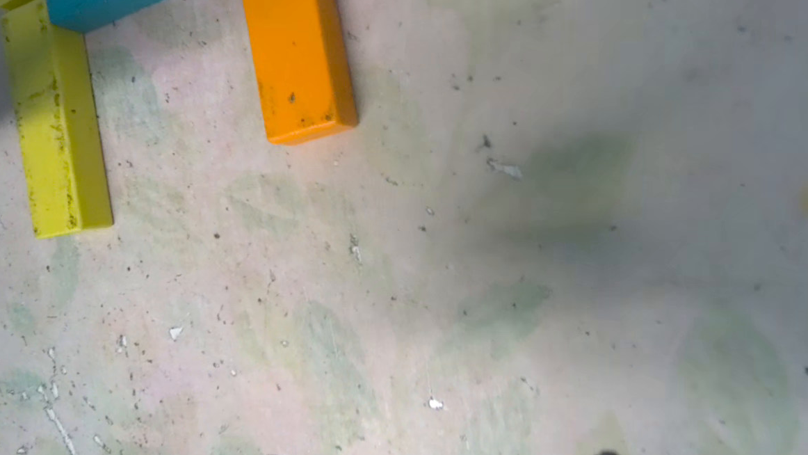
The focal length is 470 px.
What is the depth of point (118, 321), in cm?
20.9
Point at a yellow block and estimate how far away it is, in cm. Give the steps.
Location: (46, 51)
Edge pixels: (17, 121), (95, 109)
Apparent size = sqrt((95 - 17)**2 + (121 - 109)**2) = 79 px
Real size ~ 3.2 cm
Depth = focal length * real size / apparent size = 470 * 3.2 / 79 = 19.0 cm
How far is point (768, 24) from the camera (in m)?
0.127
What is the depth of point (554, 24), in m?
0.144
